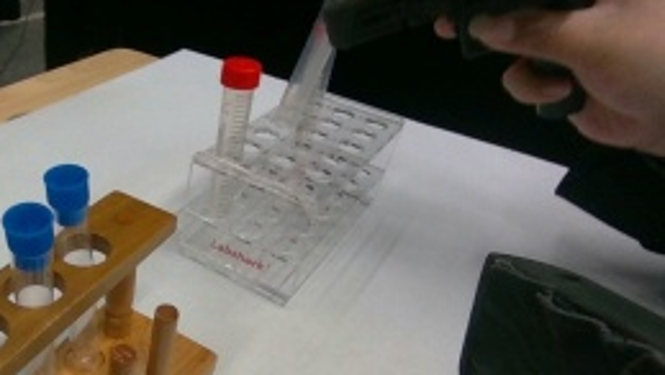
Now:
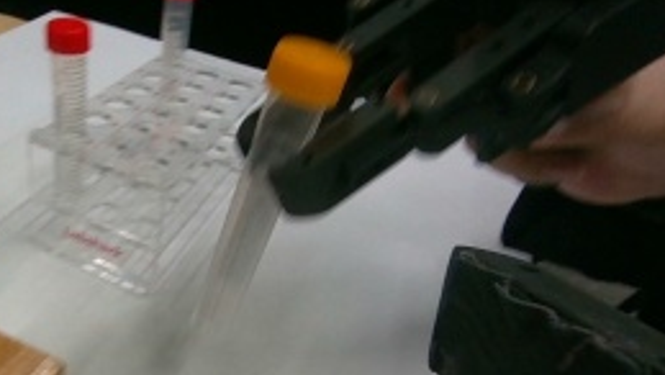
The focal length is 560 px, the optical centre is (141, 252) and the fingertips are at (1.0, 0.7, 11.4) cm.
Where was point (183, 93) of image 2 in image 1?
[323, 128]
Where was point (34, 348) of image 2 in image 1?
[190, 339]
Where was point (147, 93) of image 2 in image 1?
[290, 127]
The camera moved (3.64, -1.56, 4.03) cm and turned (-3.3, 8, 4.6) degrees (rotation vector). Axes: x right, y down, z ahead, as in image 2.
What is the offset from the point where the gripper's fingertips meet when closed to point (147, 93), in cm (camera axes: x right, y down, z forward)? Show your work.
Same point in image 1: (290, 127)
Lens distortion: small
With the camera's turn undone = (290, 127) rotated by (3.3, -8, -4.6) degrees = (199, 88)
Disparity in x = 199 - 147 = 52 px
Pixels from centre = 199 - 141 = 58 px
Depth = (focal length * move right - pixels from centre * move ahead) / disparity = (560 * 3.64 - 58 * 4.03) / 52 = (2038.4 - 233.74) / 52 = 1804.66 / 52 = 34.7 cm
Right of the camera = (x - centre x) * depth / focal length = (147 - 141) * 34.7 / 560 = 0.4 cm
Down from the camera = (y - centre y) * depth / focal length = (93 - 252) * 34.7 / 560 = -9.9 cm
Offset = (right, down, depth) - fingertips = (0.4, -9.9, 34.7) - (1.0, 0.7, 11.4) = (-0.6, -10.6, 23.3) cm
Between the fingers? no
